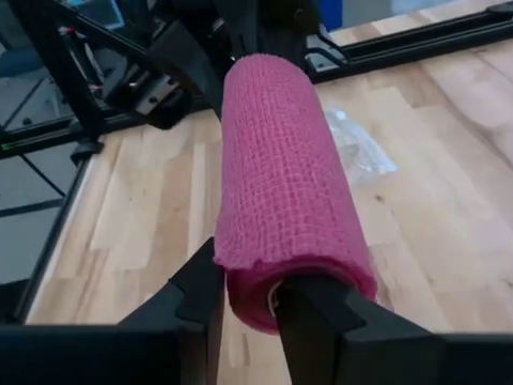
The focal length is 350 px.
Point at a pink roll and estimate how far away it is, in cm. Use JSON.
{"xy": [290, 230], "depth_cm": 8.3}
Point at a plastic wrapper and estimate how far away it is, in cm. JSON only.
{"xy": [368, 164], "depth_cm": 40.7}
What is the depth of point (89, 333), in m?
0.034
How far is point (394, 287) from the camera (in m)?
0.298
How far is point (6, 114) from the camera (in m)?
2.973
